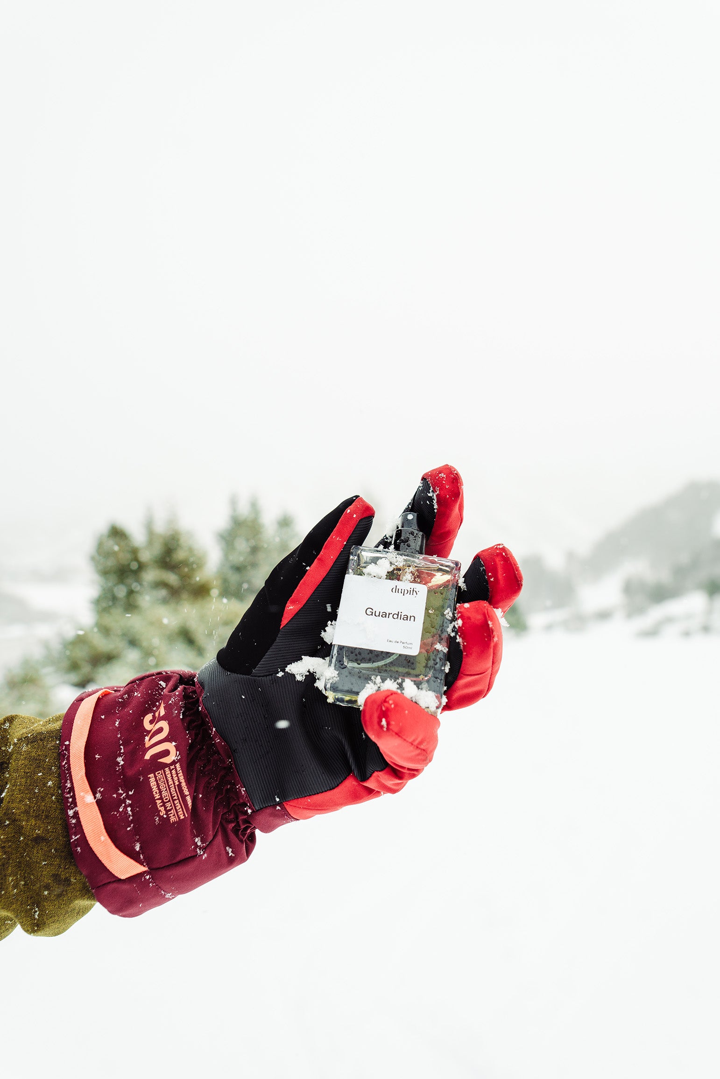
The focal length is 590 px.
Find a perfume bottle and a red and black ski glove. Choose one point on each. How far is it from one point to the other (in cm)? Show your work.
Perfume bottle: at (394, 622), depth ≈ 30.6 cm
Red and black ski glove: at (298, 714), depth ≈ 33.0 cm
Offset in the image plane ≈ 7.6 cm
Depth offset = 33.0 - 30.6 = 2.4 cm
Total distance = √(offset in the image plane² + depth offset²) = √(7.6² + 2.4²) = 8.0 cm
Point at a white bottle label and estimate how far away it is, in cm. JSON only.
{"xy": [381, 615], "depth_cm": 30.7}
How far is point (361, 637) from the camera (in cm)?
30.5
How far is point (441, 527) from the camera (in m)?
0.342
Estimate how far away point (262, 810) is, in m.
0.322
